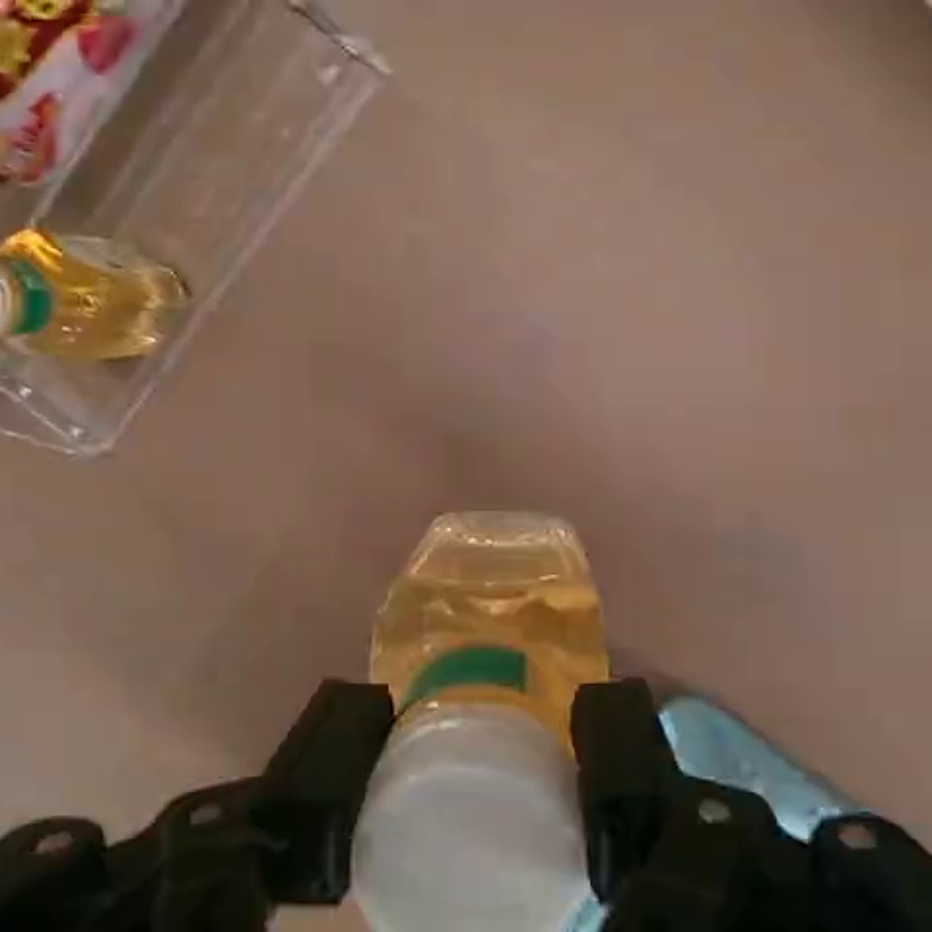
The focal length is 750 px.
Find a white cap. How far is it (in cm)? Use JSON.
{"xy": [470, 833], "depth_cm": 10.9}
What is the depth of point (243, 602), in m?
0.523
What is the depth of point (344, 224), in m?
0.473
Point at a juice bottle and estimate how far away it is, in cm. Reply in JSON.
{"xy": [86, 299], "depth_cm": 39.2}
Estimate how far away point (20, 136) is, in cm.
36.1
